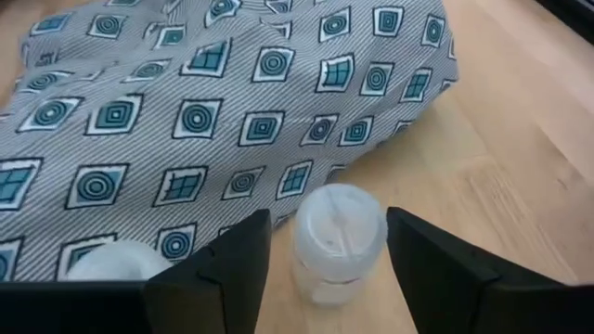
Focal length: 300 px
If the cloth @ (195, 107) must leave the photo by the nearest side, which way does it travel, right or left?
=> left
Turning the photo upside down by spinning it 180 degrees, on which side would the cloth @ (195, 107) appear, left or right?
=> right
